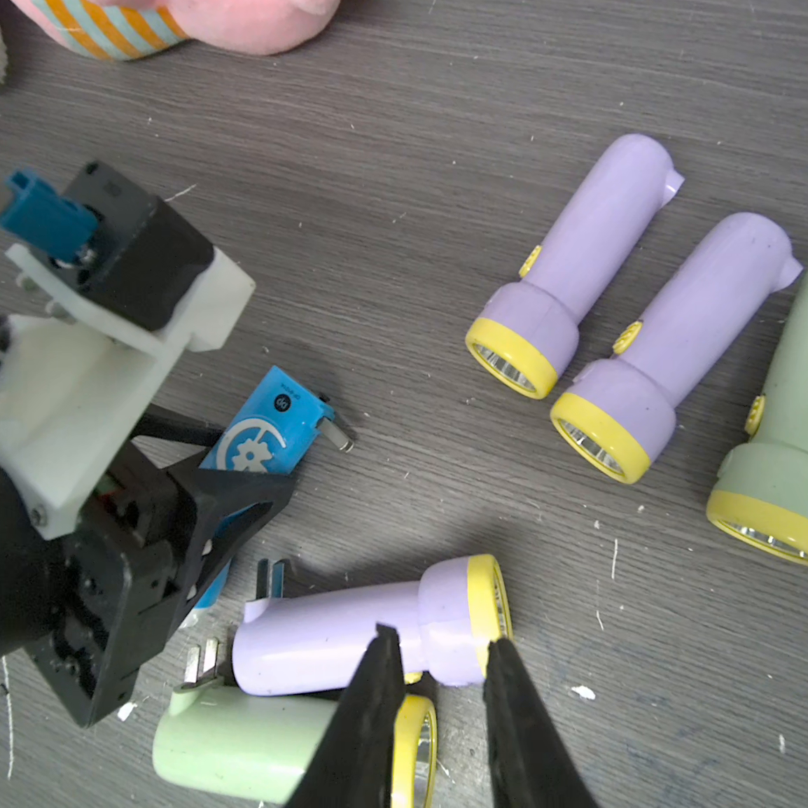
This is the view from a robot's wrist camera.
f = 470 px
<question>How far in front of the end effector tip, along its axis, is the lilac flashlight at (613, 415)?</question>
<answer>10.3 cm</answer>
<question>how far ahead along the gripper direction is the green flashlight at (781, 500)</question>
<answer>7.7 cm</answer>
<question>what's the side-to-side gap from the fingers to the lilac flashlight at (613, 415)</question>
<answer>6.4 cm to the right</answer>
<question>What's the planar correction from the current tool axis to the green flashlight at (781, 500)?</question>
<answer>12.1 cm to the right; 2.3 cm down</answer>
